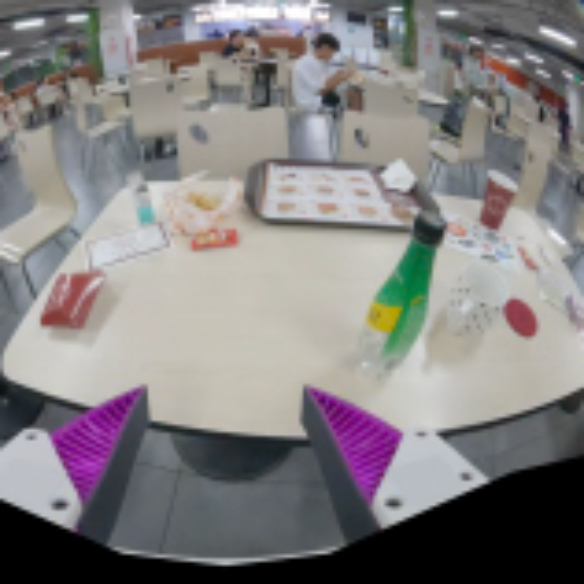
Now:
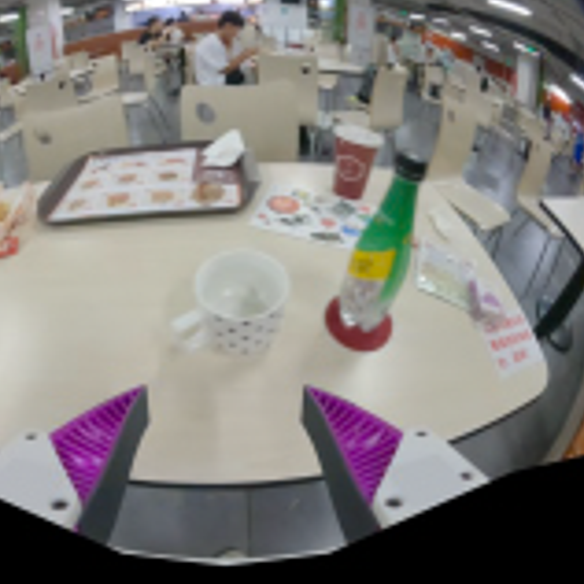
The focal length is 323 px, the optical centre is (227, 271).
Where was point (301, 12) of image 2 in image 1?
[367, 32]
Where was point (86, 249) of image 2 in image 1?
[320, 249]
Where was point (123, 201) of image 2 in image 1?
[334, 210]
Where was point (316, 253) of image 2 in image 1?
[486, 269]
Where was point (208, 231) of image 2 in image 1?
hidden
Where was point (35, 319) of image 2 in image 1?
[298, 309]
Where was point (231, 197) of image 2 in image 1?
hidden
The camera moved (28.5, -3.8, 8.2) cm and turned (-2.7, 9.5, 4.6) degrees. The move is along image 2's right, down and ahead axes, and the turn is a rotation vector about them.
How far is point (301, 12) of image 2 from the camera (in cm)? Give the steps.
Match in image 1: (367, 32)
Lens distortion: too large to triangulate
Depth by eye: about 505.8 cm
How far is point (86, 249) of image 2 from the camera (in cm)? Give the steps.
Match in image 1: (320, 249)
Lens distortion: too large to triangulate
Depth by eye: about 47.4 cm
